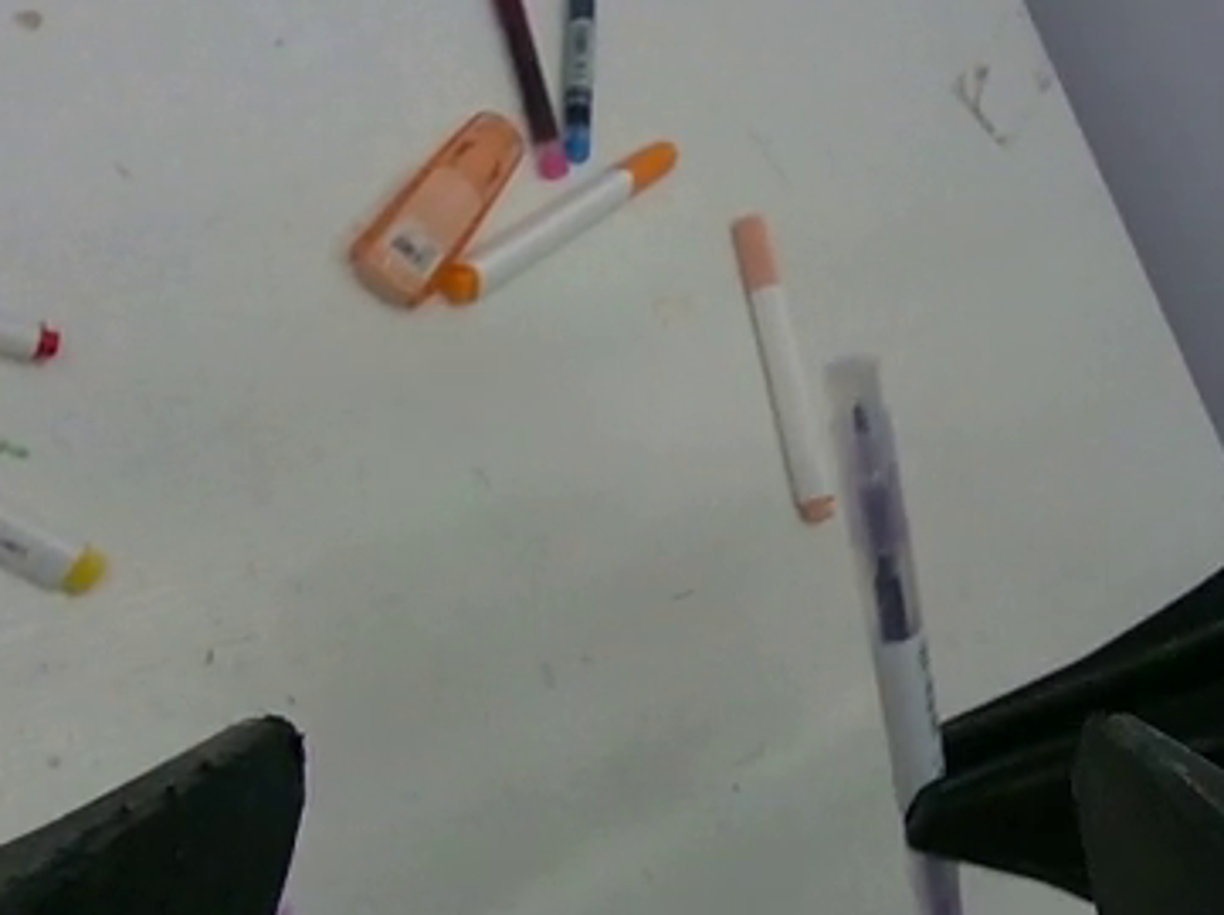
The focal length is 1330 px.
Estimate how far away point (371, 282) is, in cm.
39.8
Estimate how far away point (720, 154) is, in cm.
52.6
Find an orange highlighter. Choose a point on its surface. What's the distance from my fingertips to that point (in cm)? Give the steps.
Where the fingertips would meet: at (703, 737), depth ≈ 14.8 cm
Orange highlighter: at (428, 221), depth ≈ 40.7 cm
Forward = object depth - fingertip depth = 40.7 - 14.8 = 25.9 cm
Right of the fingertips ≈ -9.9 cm
Down from the fingertips ≈ -11.6 cm
Total distance = √(forward² + right² + down²) = √(25.9² + (-9.9)² + (-11.6)²) = 30.1 cm
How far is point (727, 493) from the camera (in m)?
0.474
